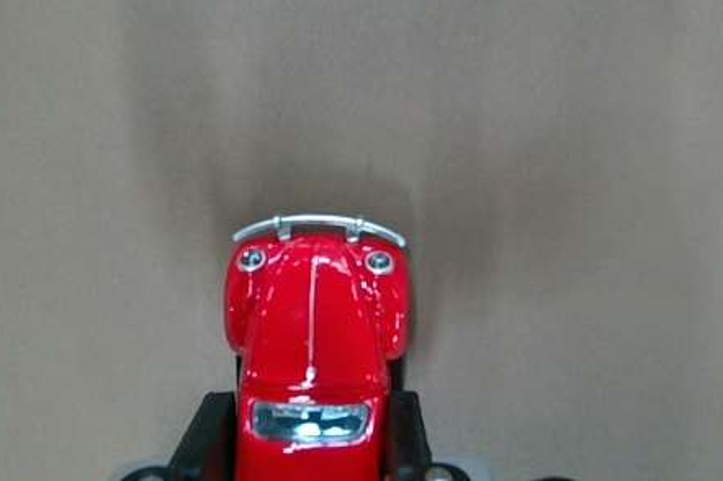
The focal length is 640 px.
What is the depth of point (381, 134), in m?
0.159
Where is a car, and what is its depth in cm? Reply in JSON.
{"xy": [316, 293], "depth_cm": 13.5}
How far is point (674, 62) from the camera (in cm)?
15.3
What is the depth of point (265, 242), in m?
0.144
